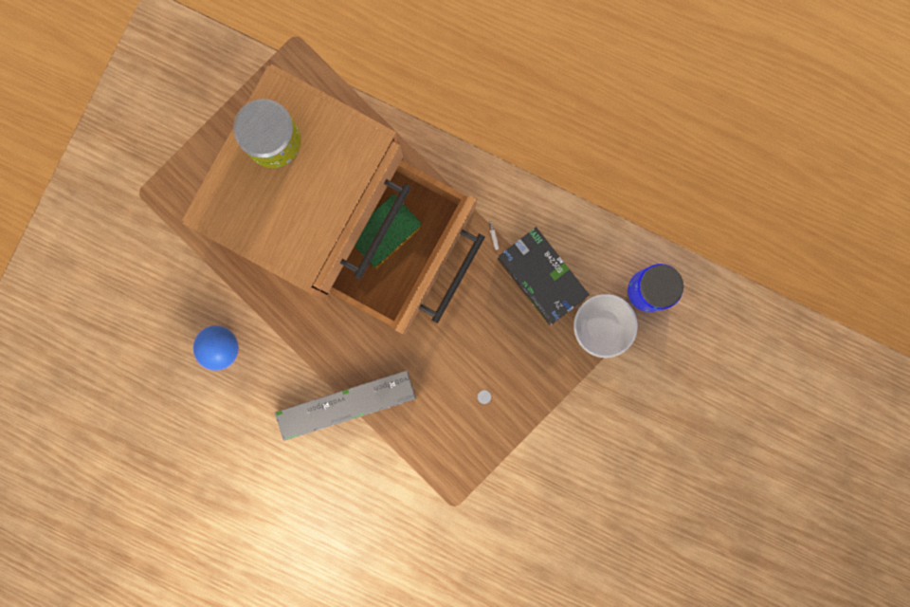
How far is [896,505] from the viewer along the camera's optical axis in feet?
7.13

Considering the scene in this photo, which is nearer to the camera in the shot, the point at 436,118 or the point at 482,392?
the point at 482,392

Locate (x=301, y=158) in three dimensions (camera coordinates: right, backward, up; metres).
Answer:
(-0.202, -1.922, 0.191)

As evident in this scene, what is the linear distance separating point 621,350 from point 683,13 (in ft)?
3.19

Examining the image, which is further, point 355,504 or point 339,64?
point 339,64

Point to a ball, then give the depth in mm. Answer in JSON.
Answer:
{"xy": [215, 347], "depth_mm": 2114}

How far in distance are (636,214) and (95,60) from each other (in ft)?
3.62

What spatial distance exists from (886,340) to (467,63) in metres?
0.98

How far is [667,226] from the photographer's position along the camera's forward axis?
2.84m

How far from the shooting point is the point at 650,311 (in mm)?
2147

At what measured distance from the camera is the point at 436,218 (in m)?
2.18

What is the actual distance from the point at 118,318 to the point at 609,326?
0.74 meters

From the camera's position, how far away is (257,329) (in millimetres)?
2181

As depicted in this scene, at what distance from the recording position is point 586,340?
2167mm

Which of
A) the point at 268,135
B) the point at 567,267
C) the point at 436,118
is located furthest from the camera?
the point at 436,118

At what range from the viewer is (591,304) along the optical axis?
2.17m

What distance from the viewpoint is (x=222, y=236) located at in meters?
1.92

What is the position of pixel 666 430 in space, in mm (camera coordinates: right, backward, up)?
(317, -2176, -190)
